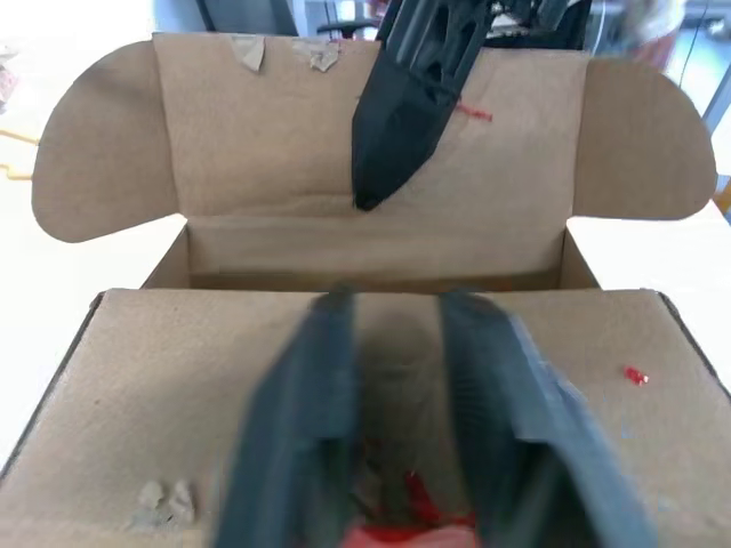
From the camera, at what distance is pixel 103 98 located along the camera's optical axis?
0.14 m

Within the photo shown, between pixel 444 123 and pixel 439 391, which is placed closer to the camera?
pixel 439 391

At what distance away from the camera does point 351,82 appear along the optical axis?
136mm

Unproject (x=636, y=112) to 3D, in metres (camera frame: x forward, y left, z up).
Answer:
(0.137, -0.084, 0.051)

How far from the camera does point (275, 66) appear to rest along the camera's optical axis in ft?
0.45

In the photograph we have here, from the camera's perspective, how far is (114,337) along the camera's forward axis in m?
0.11

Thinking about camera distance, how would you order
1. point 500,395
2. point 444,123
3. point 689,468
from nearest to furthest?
point 500,395 < point 689,468 < point 444,123

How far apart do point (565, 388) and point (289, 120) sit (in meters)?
0.11

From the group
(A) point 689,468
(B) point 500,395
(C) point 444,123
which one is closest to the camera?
(B) point 500,395

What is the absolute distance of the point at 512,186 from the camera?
146 mm

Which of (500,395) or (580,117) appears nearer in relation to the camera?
(500,395)

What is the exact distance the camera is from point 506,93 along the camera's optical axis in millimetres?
138

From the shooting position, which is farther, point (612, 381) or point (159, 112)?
point (159, 112)

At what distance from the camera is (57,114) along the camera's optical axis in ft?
0.43

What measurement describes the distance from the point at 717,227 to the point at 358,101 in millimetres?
324

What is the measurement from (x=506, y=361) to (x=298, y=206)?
100mm

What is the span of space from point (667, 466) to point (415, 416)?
0.165ft

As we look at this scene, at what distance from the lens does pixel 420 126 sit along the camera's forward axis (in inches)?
5.01

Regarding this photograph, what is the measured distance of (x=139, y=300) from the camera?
0.12 metres

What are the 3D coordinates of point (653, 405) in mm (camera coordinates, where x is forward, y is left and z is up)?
(97, -63, -28)

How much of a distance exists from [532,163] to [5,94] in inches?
22.39

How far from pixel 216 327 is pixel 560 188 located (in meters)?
0.12

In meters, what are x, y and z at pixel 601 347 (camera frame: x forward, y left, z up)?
(0.104, -0.055, -0.017)
